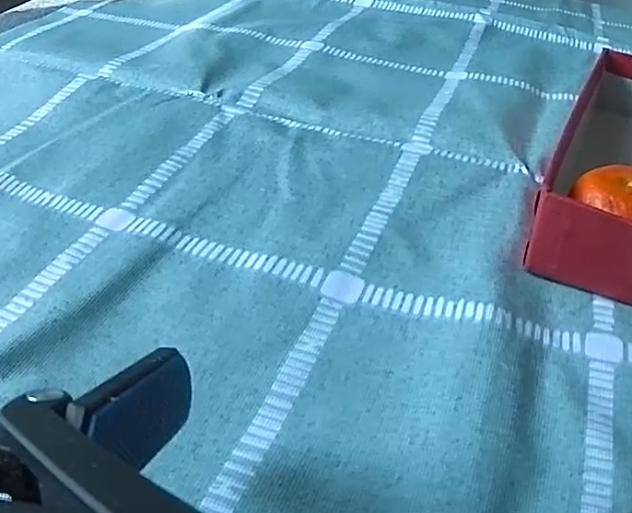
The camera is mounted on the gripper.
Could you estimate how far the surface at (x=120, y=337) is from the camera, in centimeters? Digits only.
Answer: 20.3
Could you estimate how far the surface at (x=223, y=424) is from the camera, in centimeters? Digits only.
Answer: 17.9
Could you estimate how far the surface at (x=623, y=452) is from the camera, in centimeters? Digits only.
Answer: 17.2
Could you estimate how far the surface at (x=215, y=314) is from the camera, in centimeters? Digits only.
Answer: 21.4
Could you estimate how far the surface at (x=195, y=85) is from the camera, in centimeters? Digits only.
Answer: 34.8
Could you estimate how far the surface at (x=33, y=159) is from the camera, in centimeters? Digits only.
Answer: 28.1
